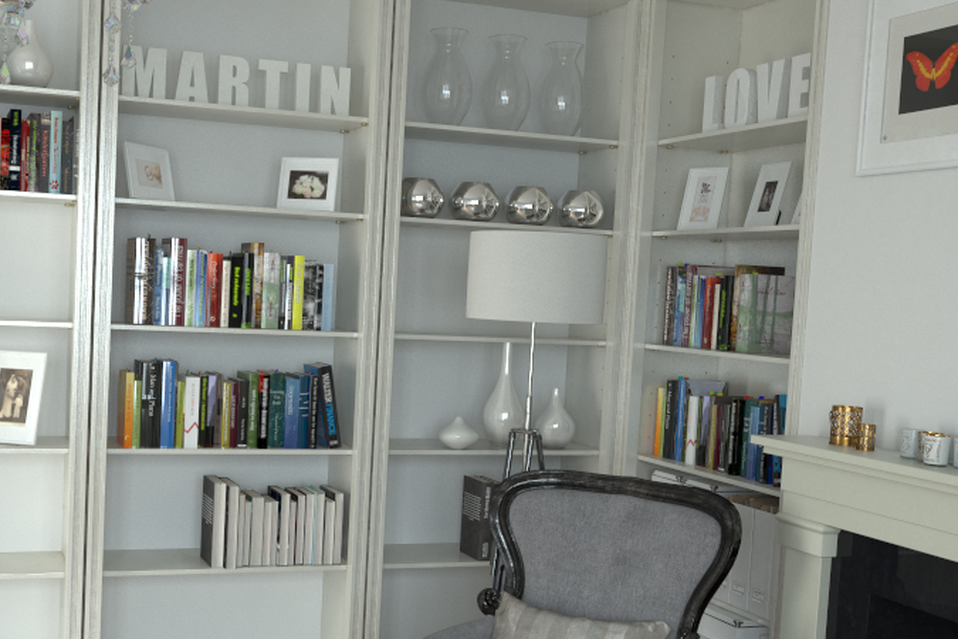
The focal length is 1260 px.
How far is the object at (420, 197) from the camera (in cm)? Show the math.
Edges: (401, 197), (443, 197)
Actual size ≈ 14.9 cm
Size in pixels = 443 − 401 = 42 px
Depth = focal length × actual size / size in pixels = 1260 × 14.9 / 42 = 447.0 cm
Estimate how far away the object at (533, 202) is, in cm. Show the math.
Edges: (507, 205), (554, 205)
Actual size ≈ 17.1 cm
Size in pixels = 554 − 507 = 47 px
Depth = focal length × actual size / size in pixels = 1260 × 17.1 / 47 = 458.4 cm
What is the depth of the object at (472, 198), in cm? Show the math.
Edges: (451, 201), (500, 201)
Actual size ≈ 17.7 cm
Size in pixels = 500 − 451 = 49 px
Depth = focal length × actual size / size in pixels = 1260 × 17.7 / 49 = 455.1 cm
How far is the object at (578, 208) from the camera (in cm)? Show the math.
Edges: (558, 208), (604, 208)
Actual size ≈ 16.8 cm
Size in pixels = 604 − 558 = 46 px
Depth = focal length × actual size / size in pixels = 1260 × 16.8 / 46 = 460.2 cm
